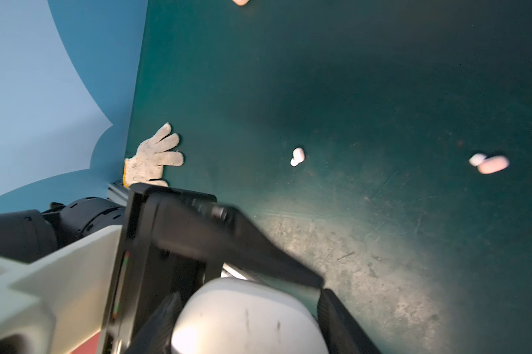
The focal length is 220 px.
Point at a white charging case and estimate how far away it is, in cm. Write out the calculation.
Pixel: (248, 343)
Endpoints: (172, 333), (321, 333)
Size in pixels = 321 - 172 = 149 px
Actual size: about 5.4 cm
Depth = focal length * actual size / size in pixels = 220 * 5.4 / 149 = 8.0 cm
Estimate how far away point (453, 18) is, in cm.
25.3
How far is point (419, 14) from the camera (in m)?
0.269
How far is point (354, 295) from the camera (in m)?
0.316
